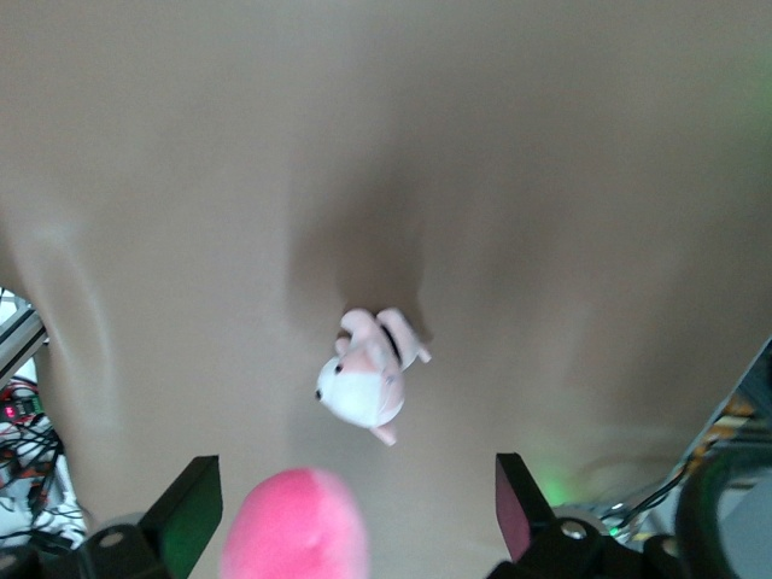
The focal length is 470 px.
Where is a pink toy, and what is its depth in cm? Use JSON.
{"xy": [360, 385], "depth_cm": 59.0}
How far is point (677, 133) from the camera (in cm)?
59.3
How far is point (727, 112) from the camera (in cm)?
58.4
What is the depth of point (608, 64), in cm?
54.4
